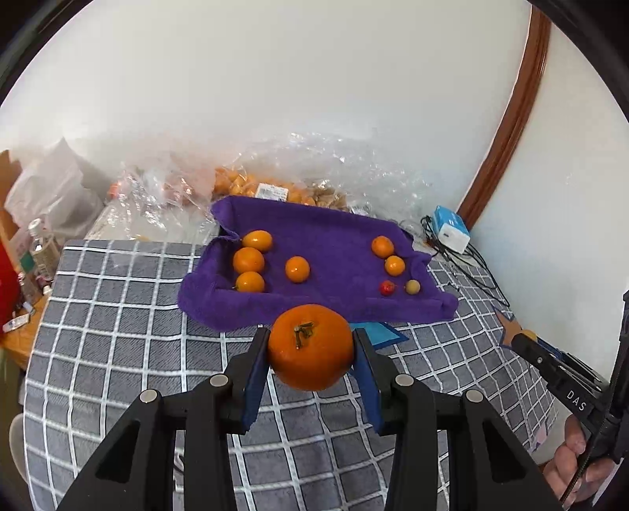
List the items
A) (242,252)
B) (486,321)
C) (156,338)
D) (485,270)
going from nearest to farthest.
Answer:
(156,338) → (242,252) → (486,321) → (485,270)

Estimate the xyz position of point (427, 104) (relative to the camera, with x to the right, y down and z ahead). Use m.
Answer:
(0.280, -0.383, 0.472)

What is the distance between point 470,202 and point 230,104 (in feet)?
2.428

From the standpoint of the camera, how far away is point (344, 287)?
337mm

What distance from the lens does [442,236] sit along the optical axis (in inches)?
22.17

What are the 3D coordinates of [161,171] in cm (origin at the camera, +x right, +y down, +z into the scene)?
(-24.4, -14.1, 31.7)

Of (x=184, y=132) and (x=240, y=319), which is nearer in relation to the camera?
(x=240, y=319)

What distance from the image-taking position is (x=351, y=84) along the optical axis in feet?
1.387

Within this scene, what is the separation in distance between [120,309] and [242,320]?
15.0 centimetres

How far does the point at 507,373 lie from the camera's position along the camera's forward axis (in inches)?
10.99

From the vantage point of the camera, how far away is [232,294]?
0.231m

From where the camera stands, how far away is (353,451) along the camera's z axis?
0.171 m

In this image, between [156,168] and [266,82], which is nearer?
[156,168]

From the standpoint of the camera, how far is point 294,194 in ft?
1.494

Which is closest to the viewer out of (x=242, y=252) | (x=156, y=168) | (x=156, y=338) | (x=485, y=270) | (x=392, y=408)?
(x=392, y=408)

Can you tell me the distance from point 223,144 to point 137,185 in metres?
0.218

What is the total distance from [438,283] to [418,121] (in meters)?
0.400

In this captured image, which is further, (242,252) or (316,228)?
(316,228)

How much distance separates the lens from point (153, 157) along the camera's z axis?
1.041ft

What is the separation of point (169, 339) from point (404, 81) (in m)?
0.649

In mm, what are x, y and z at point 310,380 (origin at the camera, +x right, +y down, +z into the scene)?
(-1, 53, 94)

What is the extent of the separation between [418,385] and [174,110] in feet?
1.838

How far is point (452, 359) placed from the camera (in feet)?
0.958
